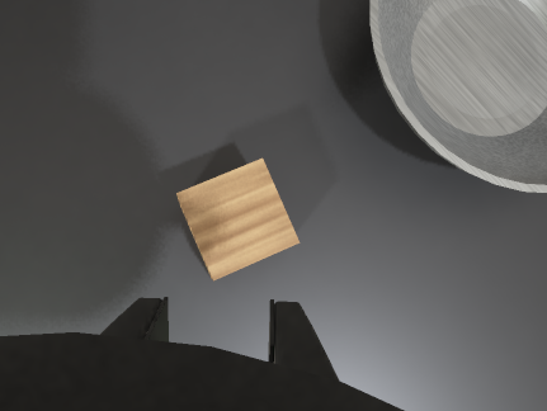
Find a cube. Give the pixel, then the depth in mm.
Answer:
(237, 218), 191 mm

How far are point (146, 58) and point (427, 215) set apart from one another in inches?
5.31

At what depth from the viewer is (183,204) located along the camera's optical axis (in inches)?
7.46

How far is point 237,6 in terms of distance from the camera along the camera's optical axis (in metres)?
0.235

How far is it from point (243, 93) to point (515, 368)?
6.46 inches

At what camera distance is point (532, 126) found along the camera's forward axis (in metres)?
0.241

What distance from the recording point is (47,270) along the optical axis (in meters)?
0.212

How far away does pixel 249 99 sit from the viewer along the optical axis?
0.758ft

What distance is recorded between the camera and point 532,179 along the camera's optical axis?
0.686 feet

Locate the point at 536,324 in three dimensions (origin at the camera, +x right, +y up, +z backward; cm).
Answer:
(11.3, -5.1, -23.6)

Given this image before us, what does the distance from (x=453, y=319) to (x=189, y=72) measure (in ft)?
0.497

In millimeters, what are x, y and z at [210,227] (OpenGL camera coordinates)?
(-22, -8, -190)

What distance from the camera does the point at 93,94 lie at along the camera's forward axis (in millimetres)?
223

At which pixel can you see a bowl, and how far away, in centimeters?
[528,39], 24.7 centimeters

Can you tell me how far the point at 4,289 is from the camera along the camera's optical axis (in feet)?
0.687
